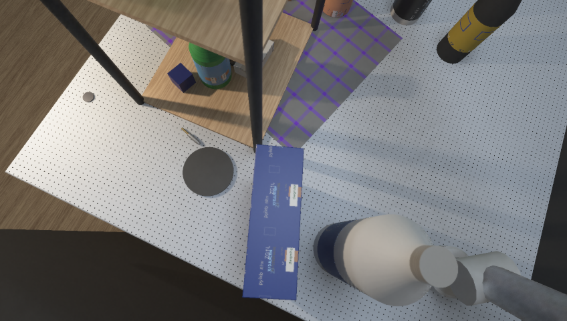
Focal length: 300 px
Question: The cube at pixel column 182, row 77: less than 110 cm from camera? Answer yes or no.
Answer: Yes.

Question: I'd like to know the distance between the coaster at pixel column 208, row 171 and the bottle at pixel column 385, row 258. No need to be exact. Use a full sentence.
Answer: Measured point to point, the coaster at pixel column 208, row 171 and the bottle at pixel column 385, row 258 are 36 cm apart.

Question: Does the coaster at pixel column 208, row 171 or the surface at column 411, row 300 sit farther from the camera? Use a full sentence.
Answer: Of the pair the coaster at pixel column 208, row 171 and the surface at column 411, row 300, the one farther out is the coaster at pixel column 208, row 171.

